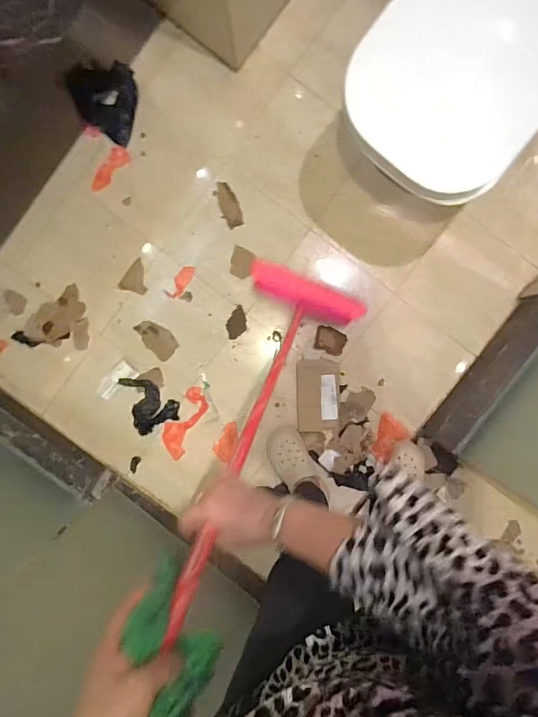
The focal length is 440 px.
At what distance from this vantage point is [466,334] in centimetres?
123.0

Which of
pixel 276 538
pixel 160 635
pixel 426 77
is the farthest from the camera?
pixel 426 77

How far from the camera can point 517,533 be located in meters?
1.254

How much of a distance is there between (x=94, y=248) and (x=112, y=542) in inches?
30.86

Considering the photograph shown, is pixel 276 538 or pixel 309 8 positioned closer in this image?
pixel 276 538

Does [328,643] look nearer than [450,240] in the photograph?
Yes

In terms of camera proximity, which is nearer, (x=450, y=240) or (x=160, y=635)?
(x=160, y=635)

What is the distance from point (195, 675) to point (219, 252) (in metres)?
1.057

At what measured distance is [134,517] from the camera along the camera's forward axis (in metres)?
1.165

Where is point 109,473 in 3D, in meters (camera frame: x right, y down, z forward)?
(-0.453, 0.328, 1.251)

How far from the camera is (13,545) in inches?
37.49

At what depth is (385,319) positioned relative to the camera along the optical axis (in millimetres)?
1255

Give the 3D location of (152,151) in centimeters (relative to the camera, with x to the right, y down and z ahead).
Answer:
(-32.5, -58.1, 125.7)

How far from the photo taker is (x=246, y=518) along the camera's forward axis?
486mm

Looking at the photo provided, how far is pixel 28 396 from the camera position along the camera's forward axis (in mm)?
1252

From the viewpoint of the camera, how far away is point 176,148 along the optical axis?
4.107 ft

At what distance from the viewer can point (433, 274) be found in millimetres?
1228

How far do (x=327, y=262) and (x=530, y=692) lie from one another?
3.710ft

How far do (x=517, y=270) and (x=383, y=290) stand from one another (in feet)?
1.321

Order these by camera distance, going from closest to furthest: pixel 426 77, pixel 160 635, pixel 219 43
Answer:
1. pixel 160 635
2. pixel 426 77
3. pixel 219 43

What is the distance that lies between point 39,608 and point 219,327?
0.773 meters

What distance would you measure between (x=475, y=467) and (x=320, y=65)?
1.171 meters

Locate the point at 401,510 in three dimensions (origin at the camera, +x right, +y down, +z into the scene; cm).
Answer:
(10.6, 12.2, 34.5)
